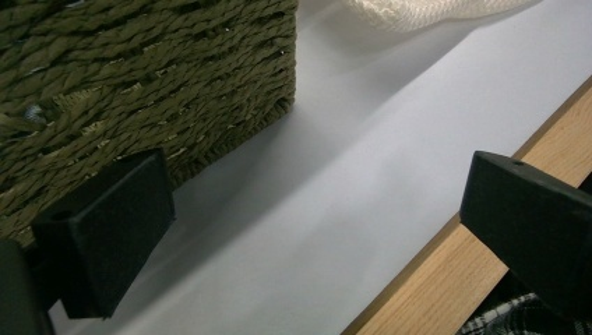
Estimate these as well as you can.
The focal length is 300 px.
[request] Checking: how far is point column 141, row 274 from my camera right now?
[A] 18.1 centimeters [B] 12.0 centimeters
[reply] B
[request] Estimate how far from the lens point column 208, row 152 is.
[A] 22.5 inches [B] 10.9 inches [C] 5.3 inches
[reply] C
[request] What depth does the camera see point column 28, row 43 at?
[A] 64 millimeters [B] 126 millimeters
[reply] A
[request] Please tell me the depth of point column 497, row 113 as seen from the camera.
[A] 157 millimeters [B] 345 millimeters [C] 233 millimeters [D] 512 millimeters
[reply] A
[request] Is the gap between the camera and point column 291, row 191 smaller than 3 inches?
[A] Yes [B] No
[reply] B
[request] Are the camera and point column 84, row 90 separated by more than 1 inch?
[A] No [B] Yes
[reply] B
